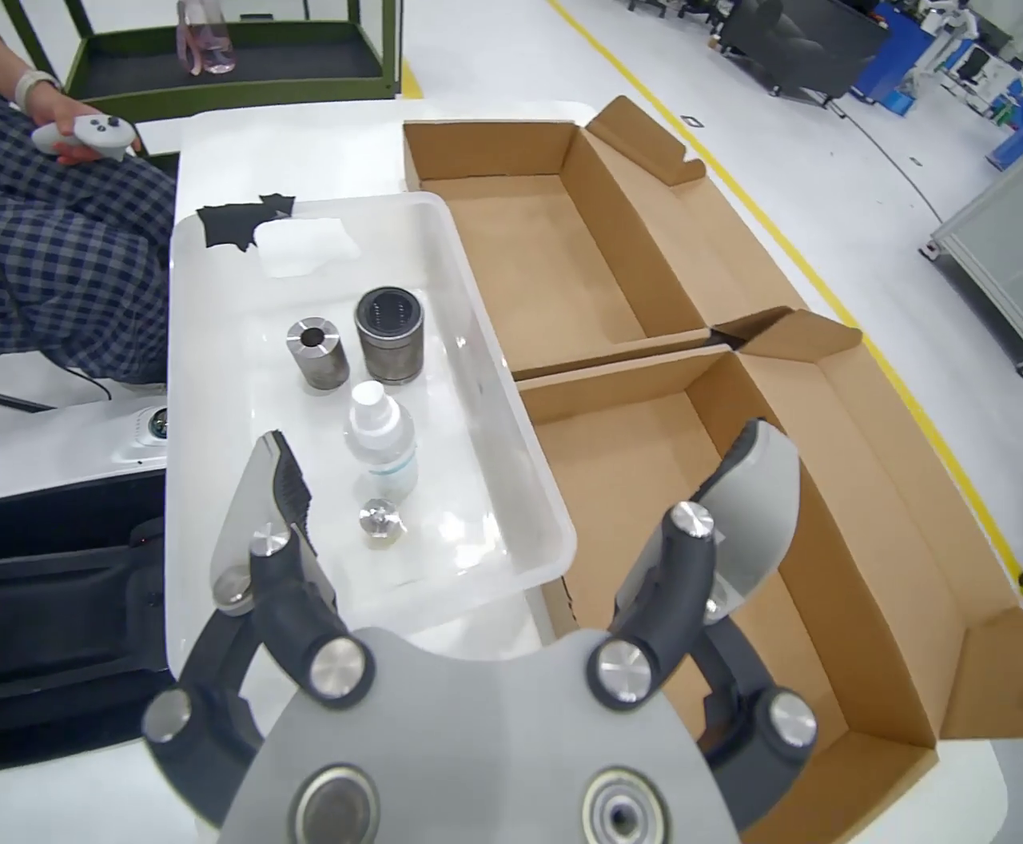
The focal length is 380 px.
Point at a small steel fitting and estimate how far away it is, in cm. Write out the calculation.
Location: (379, 523)
Edge pixels: (364, 529), (398, 512)
Apparent size = √((398 - 364)² + (529 - 512)²) = 38 px
True size ≈ 2.3 cm
Distance from the camera = focal length × true size / apparent size = 380 × 2.3 / 38 = 23.0 cm
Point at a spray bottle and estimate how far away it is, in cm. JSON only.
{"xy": [381, 449], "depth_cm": 21.4}
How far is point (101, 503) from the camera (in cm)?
48.8
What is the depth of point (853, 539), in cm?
27.0
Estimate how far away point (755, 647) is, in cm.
28.4
